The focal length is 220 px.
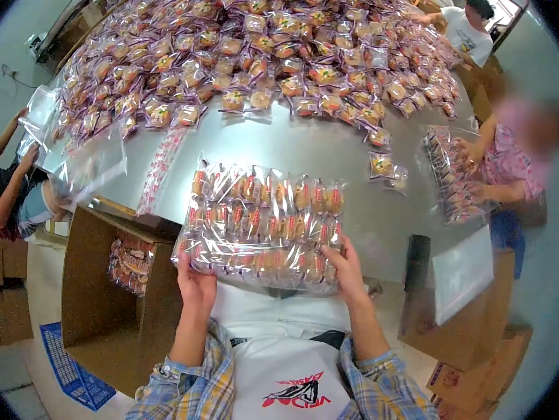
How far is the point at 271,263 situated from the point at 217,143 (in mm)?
334

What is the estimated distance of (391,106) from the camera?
647 millimetres

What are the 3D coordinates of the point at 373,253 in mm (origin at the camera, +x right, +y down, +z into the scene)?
(246, 113, 516)

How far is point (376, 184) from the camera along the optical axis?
54.4cm

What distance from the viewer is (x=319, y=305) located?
50.7 centimetres

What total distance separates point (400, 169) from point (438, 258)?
11.44 inches

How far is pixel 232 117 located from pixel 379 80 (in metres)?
0.510

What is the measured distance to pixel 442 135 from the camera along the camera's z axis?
0.531m

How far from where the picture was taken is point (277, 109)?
0.560m

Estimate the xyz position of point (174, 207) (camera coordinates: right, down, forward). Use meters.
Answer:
(-0.256, -0.006, 0.482)

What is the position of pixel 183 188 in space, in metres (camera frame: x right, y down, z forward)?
(-0.235, -0.052, 0.493)

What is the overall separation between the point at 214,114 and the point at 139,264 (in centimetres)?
58.4

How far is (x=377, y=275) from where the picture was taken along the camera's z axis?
1.656ft

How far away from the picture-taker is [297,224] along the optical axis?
43.5cm

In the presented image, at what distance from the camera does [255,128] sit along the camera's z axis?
1.789 feet

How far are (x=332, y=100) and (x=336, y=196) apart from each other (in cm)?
28.8

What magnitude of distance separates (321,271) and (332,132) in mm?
377

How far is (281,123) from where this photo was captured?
1.816 feet
